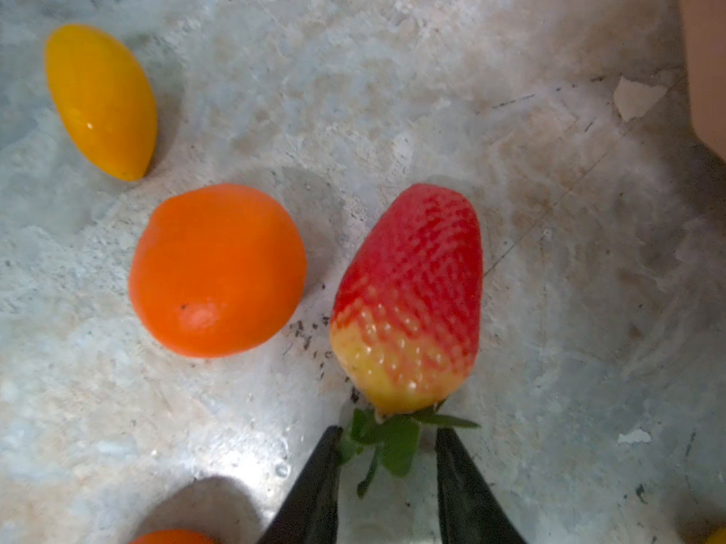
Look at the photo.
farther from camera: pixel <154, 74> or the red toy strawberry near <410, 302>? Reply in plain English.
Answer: Pixel <154, 74> is more distant.
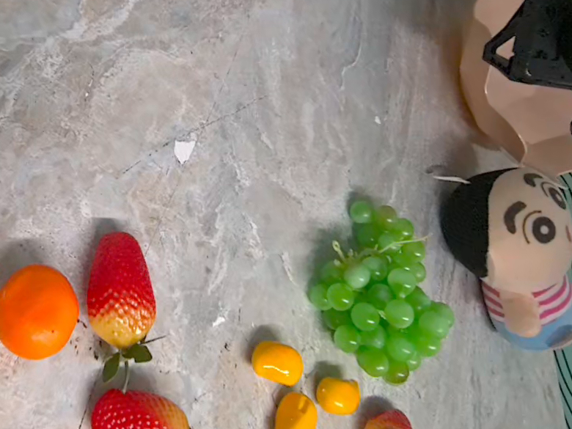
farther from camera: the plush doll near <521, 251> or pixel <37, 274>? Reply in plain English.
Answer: The plush doll near <521, 251> is more distant.
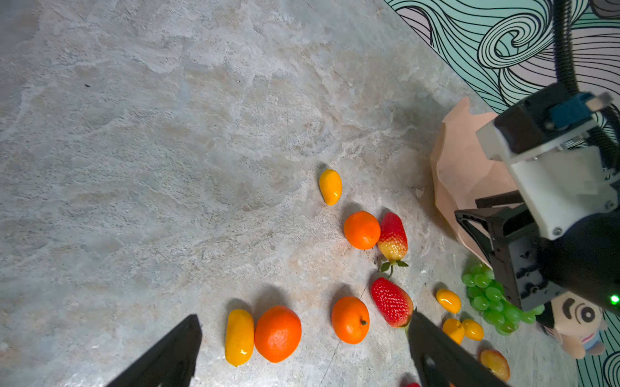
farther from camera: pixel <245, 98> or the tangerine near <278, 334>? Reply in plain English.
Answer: Pixel <245, 98> is more distant.
